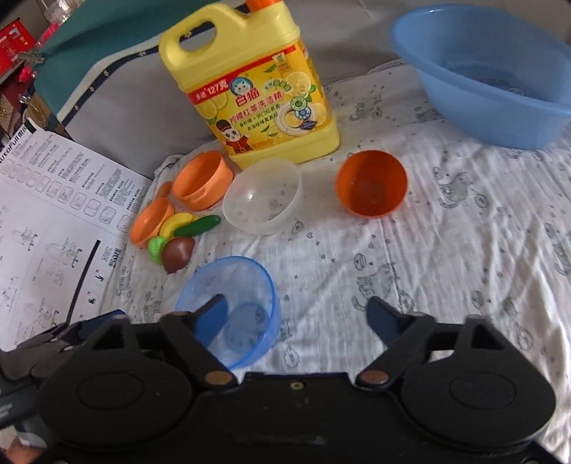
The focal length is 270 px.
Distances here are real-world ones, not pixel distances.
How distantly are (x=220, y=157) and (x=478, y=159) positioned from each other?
33.6cm

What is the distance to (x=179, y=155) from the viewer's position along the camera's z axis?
0.507 meters

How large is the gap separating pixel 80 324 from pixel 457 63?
1.893ft

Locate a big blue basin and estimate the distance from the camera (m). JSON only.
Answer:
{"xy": [492, 79], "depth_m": 0.264}

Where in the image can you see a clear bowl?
[262,197]

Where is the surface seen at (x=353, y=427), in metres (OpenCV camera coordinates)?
(0.011, 0.037, 0.041)

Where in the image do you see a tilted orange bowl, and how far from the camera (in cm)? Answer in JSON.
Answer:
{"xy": [371, 184], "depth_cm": 25.1}

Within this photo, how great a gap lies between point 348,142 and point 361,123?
0.039 meters

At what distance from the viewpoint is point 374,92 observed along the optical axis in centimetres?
32.5

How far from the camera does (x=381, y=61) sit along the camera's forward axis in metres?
0.329

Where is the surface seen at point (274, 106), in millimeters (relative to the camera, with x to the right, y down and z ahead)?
(-23, -141, 266)

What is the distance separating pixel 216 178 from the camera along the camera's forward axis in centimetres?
34.0

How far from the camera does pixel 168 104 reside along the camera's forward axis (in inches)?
16.76

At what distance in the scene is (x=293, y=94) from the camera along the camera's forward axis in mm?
255

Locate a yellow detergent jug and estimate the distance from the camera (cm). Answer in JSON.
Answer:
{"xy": [257, 89], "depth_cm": 24.9}

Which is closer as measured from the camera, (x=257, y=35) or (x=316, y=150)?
(x=257, y=35)

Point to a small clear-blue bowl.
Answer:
[243,282]

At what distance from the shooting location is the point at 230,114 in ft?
0.909

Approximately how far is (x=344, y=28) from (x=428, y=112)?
7.26 inches

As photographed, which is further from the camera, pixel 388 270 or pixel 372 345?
pixel 388 270

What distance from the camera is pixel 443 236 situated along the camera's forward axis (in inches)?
8.22

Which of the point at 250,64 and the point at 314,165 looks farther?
the point at 314,165
